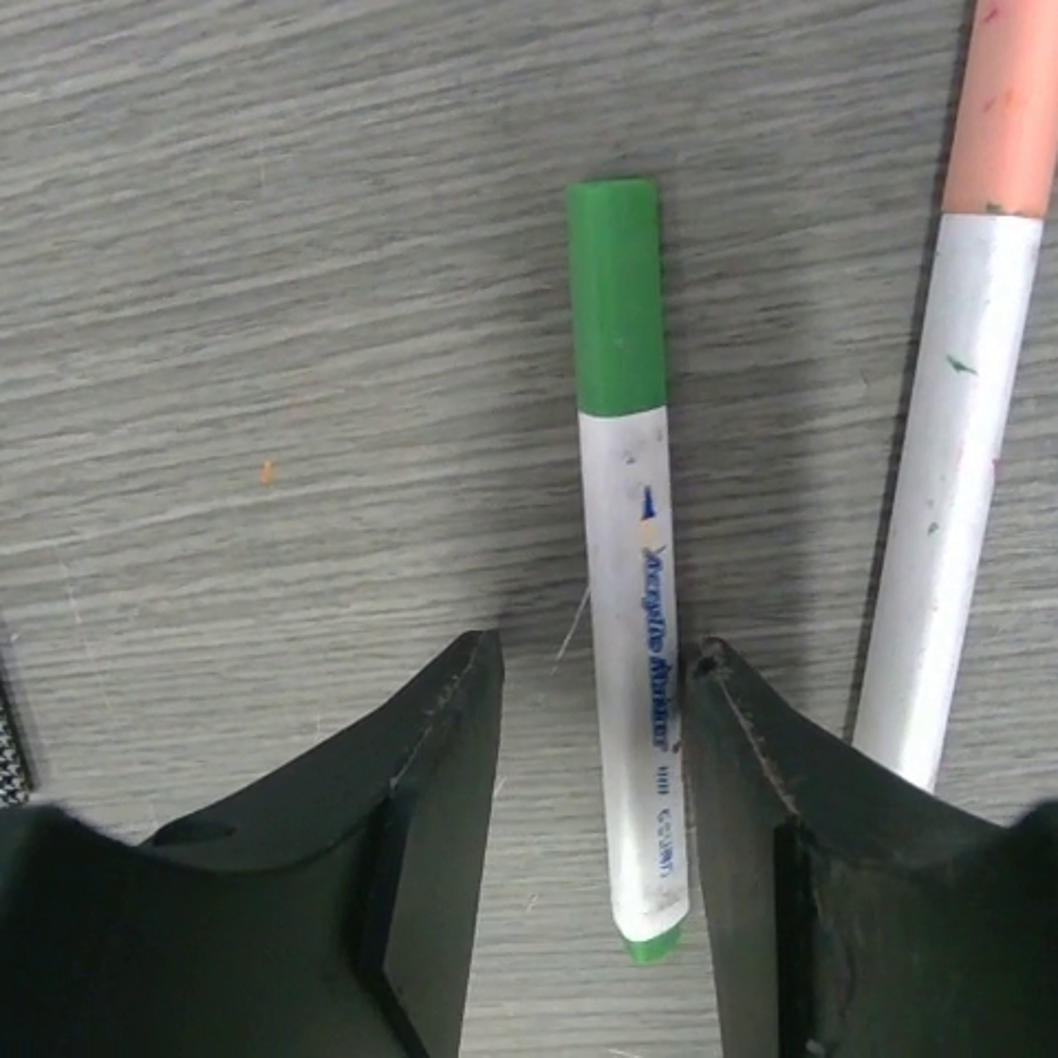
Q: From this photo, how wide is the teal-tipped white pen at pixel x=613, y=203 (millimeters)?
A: 12 mm
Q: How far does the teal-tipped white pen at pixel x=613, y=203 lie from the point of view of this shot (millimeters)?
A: 122 mm
